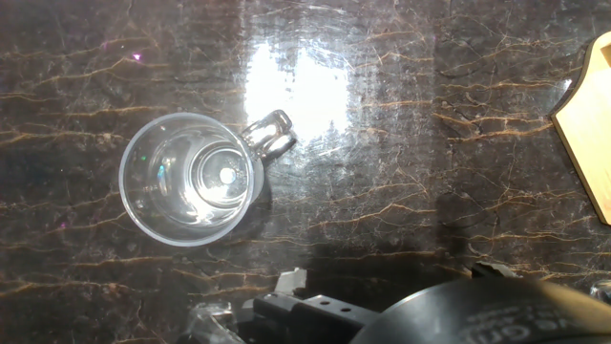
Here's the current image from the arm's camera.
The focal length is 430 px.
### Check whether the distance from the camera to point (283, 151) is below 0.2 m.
no

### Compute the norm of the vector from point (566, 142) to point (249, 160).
roughly 0.306 m

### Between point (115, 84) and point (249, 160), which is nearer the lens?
point (249, 160)

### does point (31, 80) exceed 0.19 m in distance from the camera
yes

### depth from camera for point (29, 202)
roughly 0.426 m

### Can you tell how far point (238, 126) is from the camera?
roughly 0.422 m

